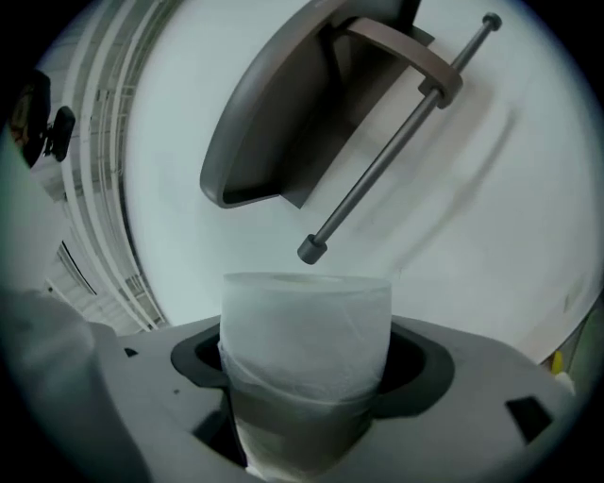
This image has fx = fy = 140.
From the viewpoint, the spot at x=207, y=211 is farther than the spot at x=370, y=138 by approximately 12.4 cm.
The depth at the spot at x=374, y=200 is 14.3 cm.
Looking through the camera, the spot at x=201, y=276 is about 33.2 cm away.
Between the spot at x=380, y=231 and the spot at x=375, y=140, the distance is 10.1 cm.
The depth at the spot at x=314, y=270 is 20.3 cm.
Of the spot at x=375, y=140 and the spot at x=380, y=231, the shallower in depth is the spot at x=375, y=140.
The distance of the spot at x=314, y=270 from the spot at x=201, y=276 is about 32.7 cm.
